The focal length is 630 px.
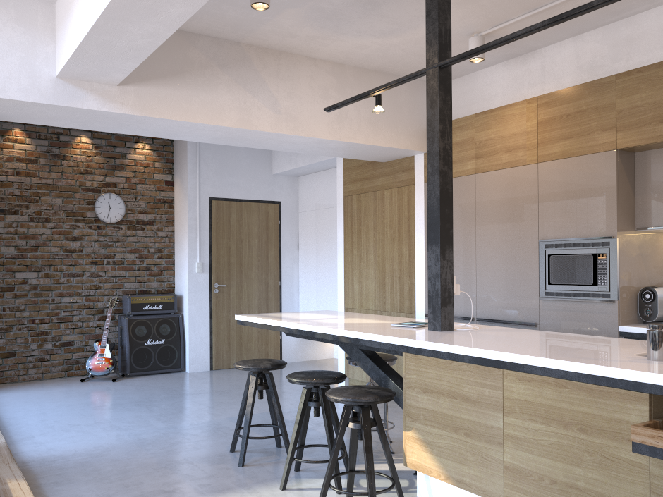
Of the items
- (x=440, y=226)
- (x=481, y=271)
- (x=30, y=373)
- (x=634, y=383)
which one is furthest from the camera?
(x=30, y=373)

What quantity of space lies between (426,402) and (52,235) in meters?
5.62

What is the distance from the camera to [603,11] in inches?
159

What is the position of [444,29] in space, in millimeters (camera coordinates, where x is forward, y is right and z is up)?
(3390, 606, 1175)

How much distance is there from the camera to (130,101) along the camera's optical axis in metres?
4.05

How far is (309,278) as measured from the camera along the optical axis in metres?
8.12

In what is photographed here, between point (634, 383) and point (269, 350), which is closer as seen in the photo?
point (634, 383)

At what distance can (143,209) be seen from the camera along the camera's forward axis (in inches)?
303

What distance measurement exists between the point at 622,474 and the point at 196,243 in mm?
6122

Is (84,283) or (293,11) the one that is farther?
(84,283)

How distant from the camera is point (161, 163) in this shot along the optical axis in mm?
7835

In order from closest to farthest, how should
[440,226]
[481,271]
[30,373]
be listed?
[440,226] → [481,271] → [30,373]

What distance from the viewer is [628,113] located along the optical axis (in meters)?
3.96

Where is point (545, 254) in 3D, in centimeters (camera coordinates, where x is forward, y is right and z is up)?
(446, 152, -4)

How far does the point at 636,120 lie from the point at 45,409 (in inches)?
206

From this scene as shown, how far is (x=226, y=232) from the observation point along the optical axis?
7.78 meters

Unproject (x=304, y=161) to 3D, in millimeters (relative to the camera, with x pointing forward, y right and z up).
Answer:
(7511, -325, 1045)

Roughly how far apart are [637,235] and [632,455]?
2437mm

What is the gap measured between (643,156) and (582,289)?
3.07 ft

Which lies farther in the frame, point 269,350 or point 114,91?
point 269,350

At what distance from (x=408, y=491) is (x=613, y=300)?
1.80 metres

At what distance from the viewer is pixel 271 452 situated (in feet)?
13.8

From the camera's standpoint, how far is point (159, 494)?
3422mm
